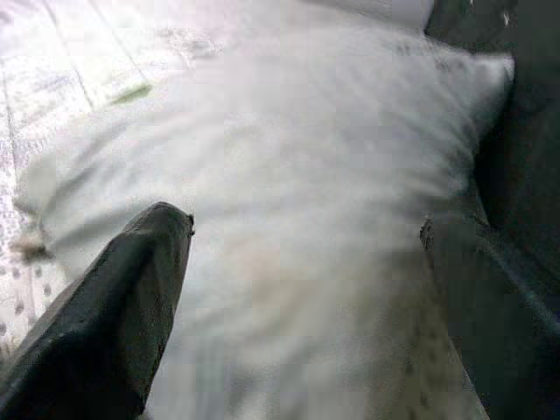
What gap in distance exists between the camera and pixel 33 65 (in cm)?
58.5

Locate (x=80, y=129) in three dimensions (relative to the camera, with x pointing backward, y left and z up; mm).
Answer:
(-286, 159, 62)

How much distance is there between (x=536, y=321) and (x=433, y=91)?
1.121 feet

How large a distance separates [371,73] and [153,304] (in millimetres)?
323

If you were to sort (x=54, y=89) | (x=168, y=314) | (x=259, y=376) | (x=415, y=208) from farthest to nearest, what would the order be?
(x=54, y=89) > (x=415, y=208) > (x=259, y=376) > (x=168, y=314)

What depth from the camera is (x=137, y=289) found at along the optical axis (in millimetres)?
66

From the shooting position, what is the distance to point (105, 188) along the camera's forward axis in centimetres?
24.1

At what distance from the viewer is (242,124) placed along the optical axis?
0.254 metres

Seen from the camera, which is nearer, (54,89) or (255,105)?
(255,105)

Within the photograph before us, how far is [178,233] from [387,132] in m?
0.224

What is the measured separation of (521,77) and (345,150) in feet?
1.343

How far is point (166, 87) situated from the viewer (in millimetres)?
308

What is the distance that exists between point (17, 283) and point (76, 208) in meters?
0.117

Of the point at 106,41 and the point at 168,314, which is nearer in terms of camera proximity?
the point at 168,314

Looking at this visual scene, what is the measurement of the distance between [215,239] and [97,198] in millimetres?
100

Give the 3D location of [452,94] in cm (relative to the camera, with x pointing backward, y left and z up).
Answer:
(-38.1, -18.2, 11.9)

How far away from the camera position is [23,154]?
0.425 m

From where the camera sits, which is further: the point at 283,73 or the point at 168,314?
the point at 283,73

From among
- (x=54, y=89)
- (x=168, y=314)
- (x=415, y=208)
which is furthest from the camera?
(x=54, y=89)

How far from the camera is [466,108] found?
15.41 inches

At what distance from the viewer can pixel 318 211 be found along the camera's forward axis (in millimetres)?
210

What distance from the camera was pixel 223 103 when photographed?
272 mm

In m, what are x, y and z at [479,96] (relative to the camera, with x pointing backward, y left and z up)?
(-0.434, -0.239, 0.132)
